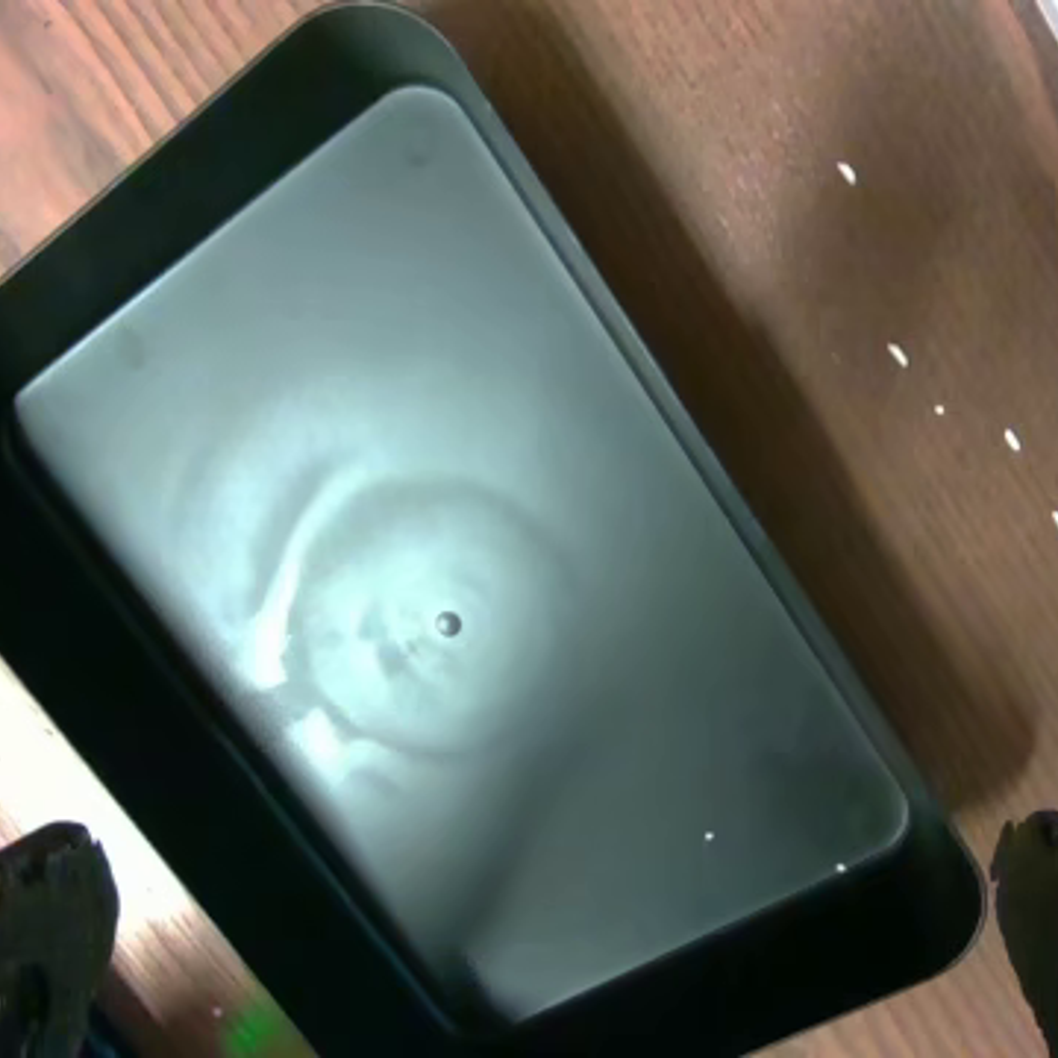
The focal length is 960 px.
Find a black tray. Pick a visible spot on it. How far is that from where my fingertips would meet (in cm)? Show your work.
Where the fingertips would meet: pixel (535, 869), depth ≈ 9.5 cm
Black tray: pixel (509, 768), depth ≈ 28.4 cm
Ahead = object depth - fingertip depth = 28.4 - 9.5 = 18.9 cm
Right of the fingertips ≈ -1.0 cm
Down from the fingertips ≈ 3.7 cm
Straight-line distance = sqrt(ahead^2 + right^2 + down^2) = sqrt(18.9^2 + (-1.0)^2 + 3.7^2) = 19.3 cm
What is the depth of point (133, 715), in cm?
27.5
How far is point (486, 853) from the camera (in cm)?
29.3
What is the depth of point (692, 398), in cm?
25.2
